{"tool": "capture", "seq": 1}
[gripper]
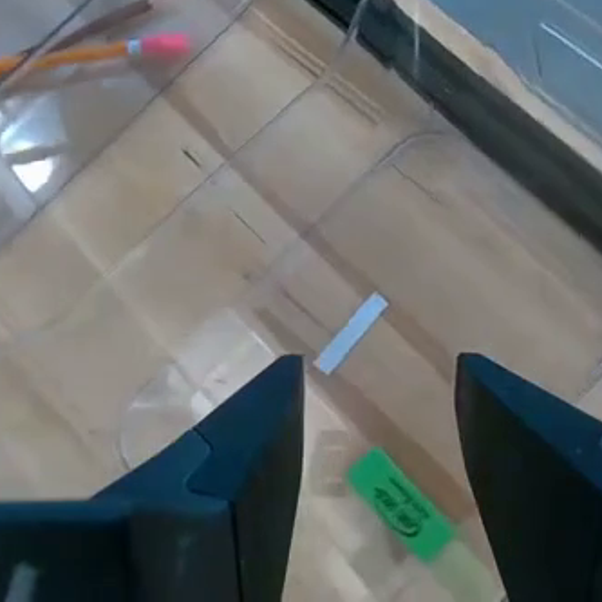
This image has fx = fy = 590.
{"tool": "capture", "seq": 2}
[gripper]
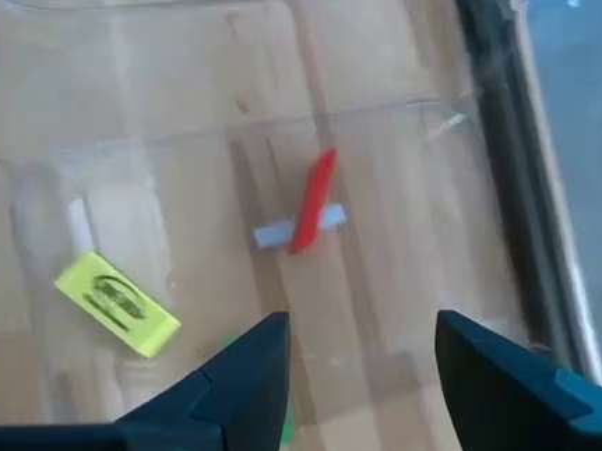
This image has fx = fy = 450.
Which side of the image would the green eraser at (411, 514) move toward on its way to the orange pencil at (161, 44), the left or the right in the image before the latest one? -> Left.
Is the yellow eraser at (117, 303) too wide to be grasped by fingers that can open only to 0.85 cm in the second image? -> Yes.
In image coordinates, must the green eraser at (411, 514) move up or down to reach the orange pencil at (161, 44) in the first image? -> Up.
